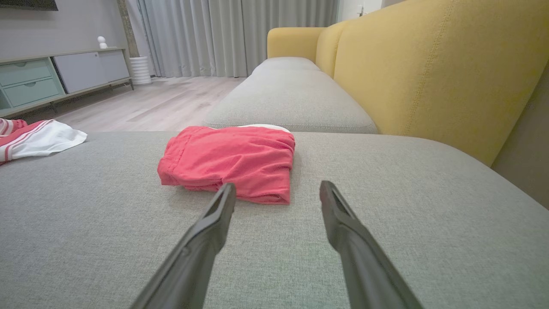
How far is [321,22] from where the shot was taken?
123.94 inches

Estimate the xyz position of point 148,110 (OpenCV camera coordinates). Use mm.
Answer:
(-1165, -574, 1928)

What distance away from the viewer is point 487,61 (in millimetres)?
446

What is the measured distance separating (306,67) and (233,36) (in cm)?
231.2

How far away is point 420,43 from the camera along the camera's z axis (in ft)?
1.627

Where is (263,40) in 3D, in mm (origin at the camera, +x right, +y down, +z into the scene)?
(-175, -2085, 3313)

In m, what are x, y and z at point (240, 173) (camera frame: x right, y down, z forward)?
(-0.037, 0.001, 0.231)

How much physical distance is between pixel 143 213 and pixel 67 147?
300mm

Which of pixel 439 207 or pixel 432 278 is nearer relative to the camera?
pixel 432 278

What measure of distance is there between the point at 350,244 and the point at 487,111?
68.3 centimetres

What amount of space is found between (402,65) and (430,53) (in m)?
0.091

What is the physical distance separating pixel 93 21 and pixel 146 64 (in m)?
0.700

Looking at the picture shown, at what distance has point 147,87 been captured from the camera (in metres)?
2.851

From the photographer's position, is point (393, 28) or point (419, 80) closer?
point (419, 80)

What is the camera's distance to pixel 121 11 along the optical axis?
8.739 feet

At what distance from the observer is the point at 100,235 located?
0.682ft

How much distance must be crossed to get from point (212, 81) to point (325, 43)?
1.981 metres

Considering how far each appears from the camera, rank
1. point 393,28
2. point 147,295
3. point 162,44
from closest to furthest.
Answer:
point 147,295 < point 393,28 < point 162,44

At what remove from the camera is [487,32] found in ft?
1.382

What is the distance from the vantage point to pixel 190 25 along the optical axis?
327.9 centimetres

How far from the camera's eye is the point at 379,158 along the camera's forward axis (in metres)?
0.343

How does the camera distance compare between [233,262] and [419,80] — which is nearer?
[233,262]

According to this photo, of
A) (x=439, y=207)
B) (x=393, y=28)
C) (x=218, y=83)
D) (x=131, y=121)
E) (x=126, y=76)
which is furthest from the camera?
(x=218, y=83)
